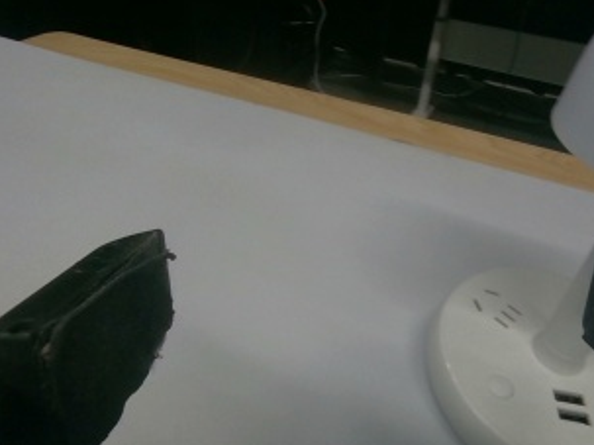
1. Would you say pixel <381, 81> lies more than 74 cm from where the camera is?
Yes.
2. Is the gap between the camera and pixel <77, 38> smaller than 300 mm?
No.
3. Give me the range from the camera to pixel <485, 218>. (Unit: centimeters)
32 cm.
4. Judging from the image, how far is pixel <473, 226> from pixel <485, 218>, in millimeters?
15 mm.
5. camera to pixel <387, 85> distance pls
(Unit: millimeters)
1784 mm.
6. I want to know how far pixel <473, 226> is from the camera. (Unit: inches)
12 in.
